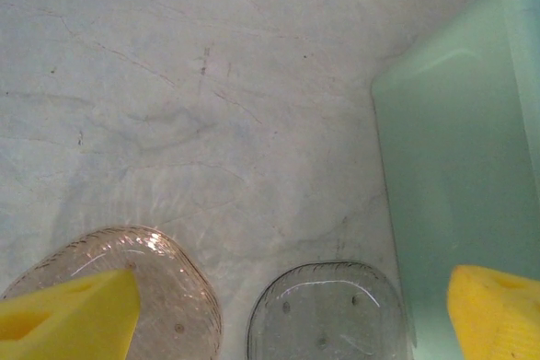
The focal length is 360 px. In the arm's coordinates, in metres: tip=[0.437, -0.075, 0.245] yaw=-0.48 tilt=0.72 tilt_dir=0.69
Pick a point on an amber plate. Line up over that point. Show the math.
Amber plate: pixel (166, 296)
Where the gripper would land: (205, 242)
Error right in the image ≈ -0.029 m
Error up in the image ≈ -0.041 m
Image right, in the arm's axes = (cos(yaw), sin(yaw)) = (cos(-0.48), sin(-0.48)) = (0.887, -0.462)
Image up, in the arm's axes = (-sin(yaw), cos(yaw)) = (0.462, 0.887)
Move = error right · image right + error up · image up = -0.029 · (0.887, -0.462) + (-0.041) · (0.462, 0.887) = (-0.045, -0.023) m
Target = tip + move = (0.437, -0.075) + (-0.045, -0.023) = (0.392, -0.098) m
Length of the move = √((-0.045)² + (-0.023)²) = 0.051 m
Lined up before the move (within 0.02 m)? 0.051 ≥ 0.02, so no
